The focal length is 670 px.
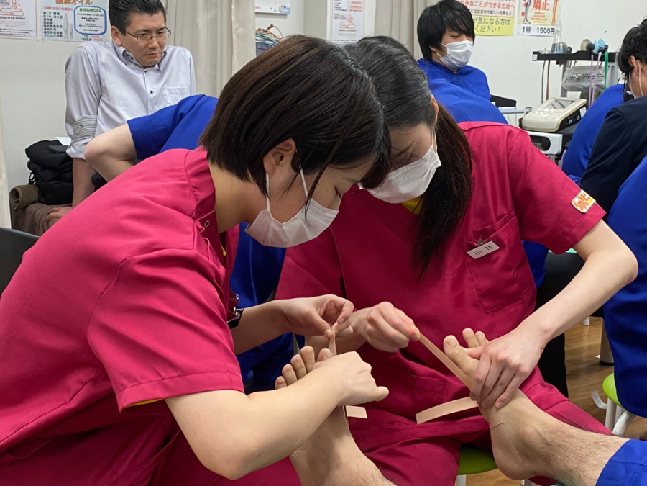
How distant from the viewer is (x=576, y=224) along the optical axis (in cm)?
133

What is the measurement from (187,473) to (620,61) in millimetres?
2054

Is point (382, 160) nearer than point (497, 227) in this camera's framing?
Yes

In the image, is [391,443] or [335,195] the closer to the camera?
[335,195]

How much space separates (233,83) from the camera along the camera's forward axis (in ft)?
3.30

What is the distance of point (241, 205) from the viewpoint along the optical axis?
1048 mm

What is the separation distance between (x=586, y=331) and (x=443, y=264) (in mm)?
2334

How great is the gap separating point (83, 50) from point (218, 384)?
2.70 metres

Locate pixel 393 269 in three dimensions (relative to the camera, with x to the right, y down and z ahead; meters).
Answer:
(0.15, 0.06, 1.40)

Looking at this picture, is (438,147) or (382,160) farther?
(438,147)

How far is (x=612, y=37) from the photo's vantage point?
5.57 meters

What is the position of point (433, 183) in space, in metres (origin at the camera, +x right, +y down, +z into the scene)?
(0.22, -0.12, 1.35)

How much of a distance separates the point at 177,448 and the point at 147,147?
3.71ft

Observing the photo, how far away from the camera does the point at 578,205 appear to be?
1.33 metres

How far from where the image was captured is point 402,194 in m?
1.29

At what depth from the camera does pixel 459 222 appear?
137 cm

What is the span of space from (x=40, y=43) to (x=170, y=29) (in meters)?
0.66

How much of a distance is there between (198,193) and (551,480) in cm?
82

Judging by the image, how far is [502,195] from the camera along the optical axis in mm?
1383

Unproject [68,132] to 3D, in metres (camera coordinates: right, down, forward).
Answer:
(-1.20, -0.52, 3.15)

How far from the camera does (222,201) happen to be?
1.02 metres

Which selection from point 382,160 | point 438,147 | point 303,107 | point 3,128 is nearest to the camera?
point 303,107

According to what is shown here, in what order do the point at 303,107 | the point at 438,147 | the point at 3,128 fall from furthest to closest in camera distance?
1. the point at 3,128
2. the point at 438,147
3. the point at 303,107
